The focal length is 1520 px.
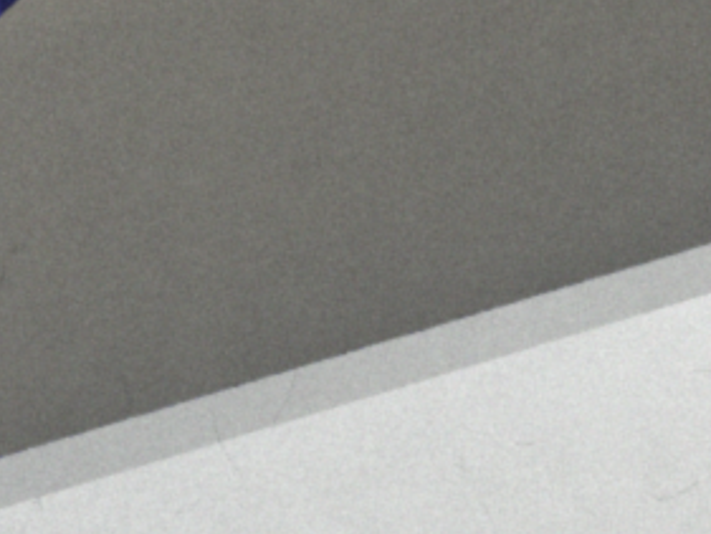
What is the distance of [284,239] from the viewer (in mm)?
287

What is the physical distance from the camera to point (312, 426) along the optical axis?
282 millimetres

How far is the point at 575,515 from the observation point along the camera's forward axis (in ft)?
0.938

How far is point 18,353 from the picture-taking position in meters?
0.280
